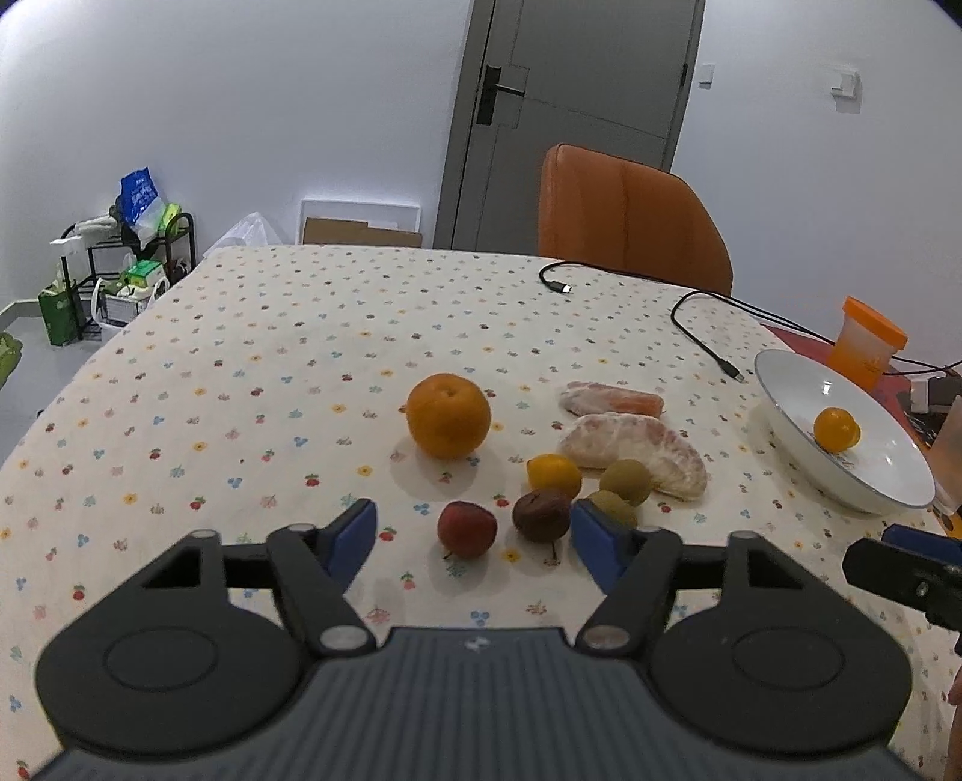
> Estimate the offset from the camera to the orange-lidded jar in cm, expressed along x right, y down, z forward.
[46.3, -4.8, 39.6]
